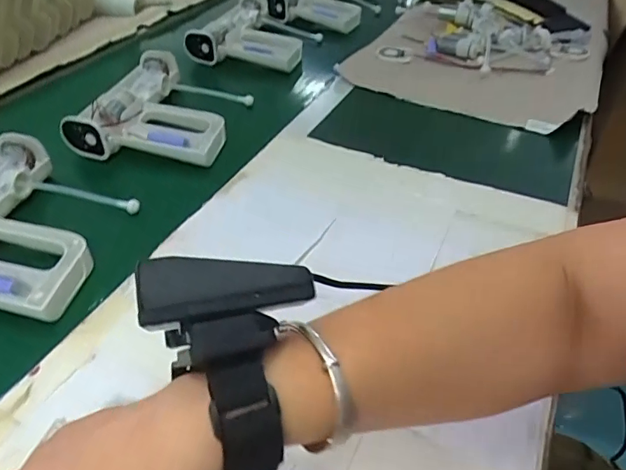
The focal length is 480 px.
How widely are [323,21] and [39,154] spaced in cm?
57.3

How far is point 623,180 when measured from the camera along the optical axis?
3.150ft

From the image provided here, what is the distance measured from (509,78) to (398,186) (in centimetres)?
34.8

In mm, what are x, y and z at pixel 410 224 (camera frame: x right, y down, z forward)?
(99, -11, 486)

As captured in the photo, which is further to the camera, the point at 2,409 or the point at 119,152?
the point at 119,152

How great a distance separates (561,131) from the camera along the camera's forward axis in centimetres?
59.2

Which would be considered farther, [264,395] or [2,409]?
[2,409]

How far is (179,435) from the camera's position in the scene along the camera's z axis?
178 mm

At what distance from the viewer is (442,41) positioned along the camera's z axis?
773mm

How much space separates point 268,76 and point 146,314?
67.1 cm

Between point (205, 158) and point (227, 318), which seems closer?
point (227, 318)

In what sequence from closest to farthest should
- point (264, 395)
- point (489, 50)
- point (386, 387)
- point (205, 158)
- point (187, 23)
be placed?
point (264, 395) → point (386, 387) → point (205, 158) → point (489, 50) → point (187, 23)

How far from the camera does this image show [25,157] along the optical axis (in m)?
0.530

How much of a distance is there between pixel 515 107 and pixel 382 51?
0.245 metres

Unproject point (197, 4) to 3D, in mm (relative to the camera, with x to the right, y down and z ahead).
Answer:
(-220, -437, 911)

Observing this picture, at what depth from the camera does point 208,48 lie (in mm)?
739

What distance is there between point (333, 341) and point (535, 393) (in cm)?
10.4

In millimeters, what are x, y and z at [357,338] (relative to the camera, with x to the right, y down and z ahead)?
(22, 51, 237)

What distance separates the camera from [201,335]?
0.604 ft

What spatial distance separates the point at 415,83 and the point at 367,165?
0.339m

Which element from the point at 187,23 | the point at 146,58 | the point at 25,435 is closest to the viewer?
the point at 25,435

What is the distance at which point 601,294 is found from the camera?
0.227 meters

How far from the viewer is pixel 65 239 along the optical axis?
0.432 meters
